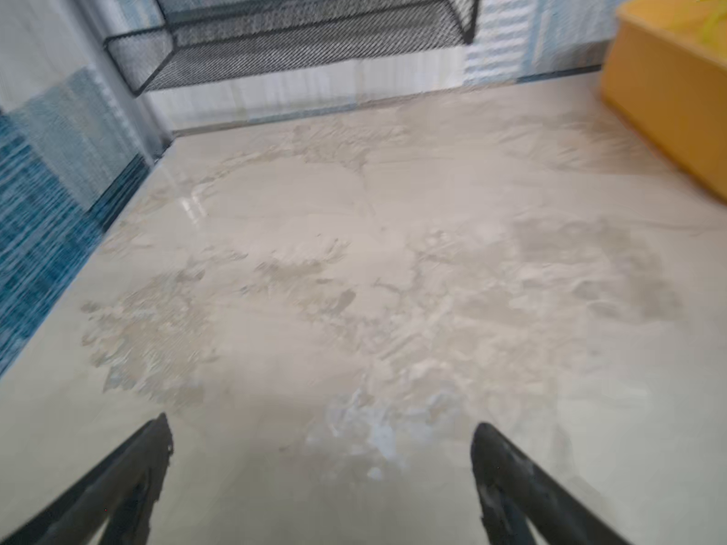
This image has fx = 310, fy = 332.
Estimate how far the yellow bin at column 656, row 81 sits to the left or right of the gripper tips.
Close to 10.2 in right.

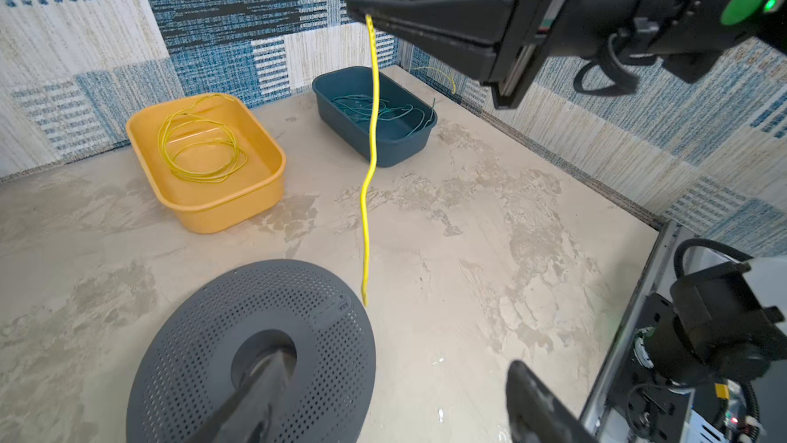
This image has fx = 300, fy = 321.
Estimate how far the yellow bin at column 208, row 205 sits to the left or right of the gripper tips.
Close to 8.8 in left.

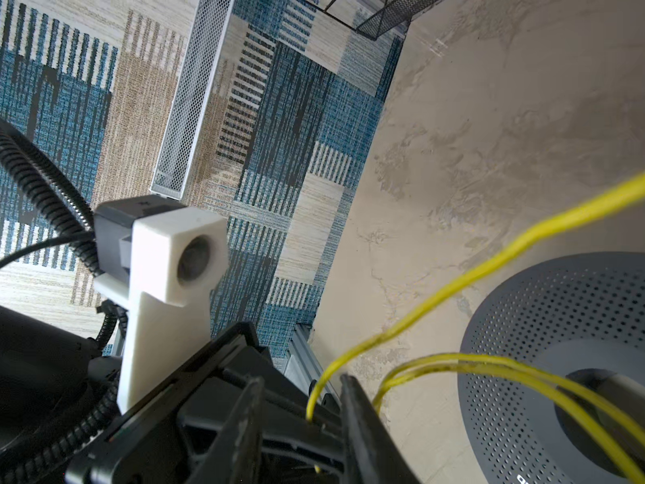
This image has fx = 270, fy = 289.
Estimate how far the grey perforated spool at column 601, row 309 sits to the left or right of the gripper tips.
Close to 7.9 in right.

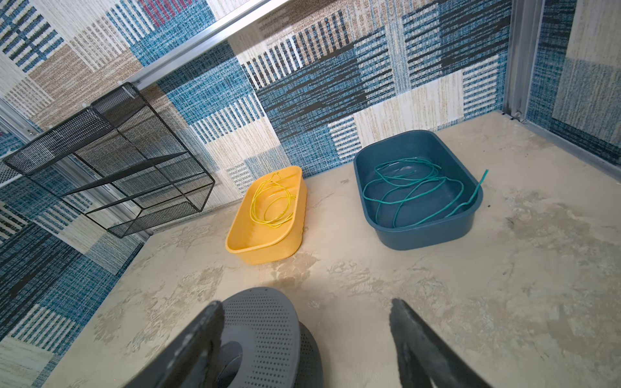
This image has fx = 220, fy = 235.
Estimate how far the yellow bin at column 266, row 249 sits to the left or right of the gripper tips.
Close to 2.9 in left.

